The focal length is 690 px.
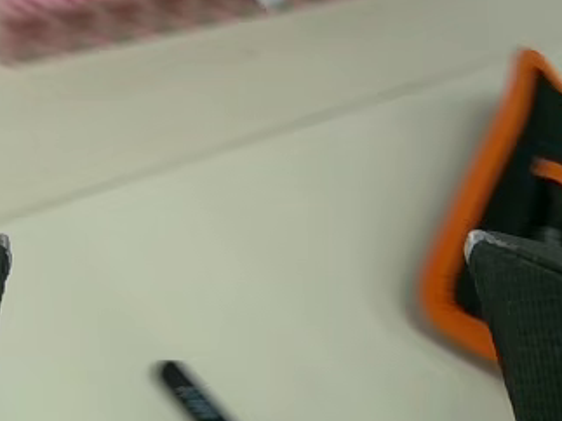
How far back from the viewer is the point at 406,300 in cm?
25.9

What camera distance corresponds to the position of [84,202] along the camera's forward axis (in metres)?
0.28

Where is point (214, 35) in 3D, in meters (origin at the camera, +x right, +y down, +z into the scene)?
(-0.039, -0.104, 0.402)

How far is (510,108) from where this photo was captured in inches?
13.46

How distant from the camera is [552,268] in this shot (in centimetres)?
8.7

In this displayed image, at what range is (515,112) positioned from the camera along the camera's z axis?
1.116 ft

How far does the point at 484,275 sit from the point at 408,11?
37.5cm

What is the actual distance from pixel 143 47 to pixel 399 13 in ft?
0.55

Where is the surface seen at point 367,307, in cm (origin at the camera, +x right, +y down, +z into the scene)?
(3.0, 3.5, 25.4)

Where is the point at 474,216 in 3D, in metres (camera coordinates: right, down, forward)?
(0.077, 0.002, 0.290)

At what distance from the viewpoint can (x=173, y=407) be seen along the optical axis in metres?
0.21

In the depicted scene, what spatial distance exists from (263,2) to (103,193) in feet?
0.60

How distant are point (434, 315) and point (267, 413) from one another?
7.3 cm

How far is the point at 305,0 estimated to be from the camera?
43.5 cm

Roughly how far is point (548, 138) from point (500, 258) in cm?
25.2

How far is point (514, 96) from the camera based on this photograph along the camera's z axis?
0.35 meters

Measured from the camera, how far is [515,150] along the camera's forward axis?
1.052 ft
